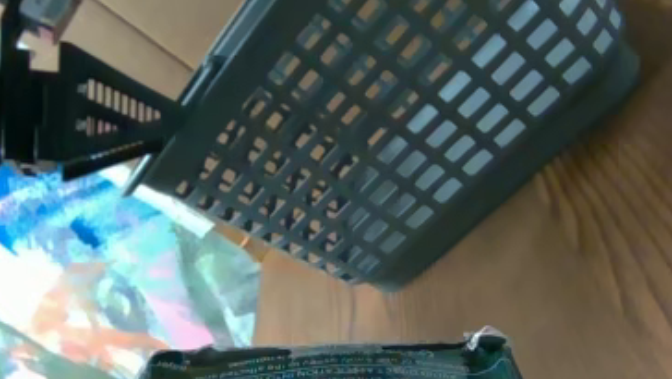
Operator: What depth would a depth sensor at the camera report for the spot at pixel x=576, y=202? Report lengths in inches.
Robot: 18.5 in.
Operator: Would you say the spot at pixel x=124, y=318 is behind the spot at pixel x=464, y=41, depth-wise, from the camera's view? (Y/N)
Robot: Y.
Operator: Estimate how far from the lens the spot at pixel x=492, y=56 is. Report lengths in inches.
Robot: 18.5 in.
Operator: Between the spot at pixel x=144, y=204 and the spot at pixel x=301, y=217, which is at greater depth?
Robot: The spot at pixel x=144, y=204.
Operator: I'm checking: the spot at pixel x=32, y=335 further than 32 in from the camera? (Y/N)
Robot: Y.
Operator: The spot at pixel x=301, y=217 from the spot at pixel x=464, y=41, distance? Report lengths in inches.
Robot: 8.0 in.
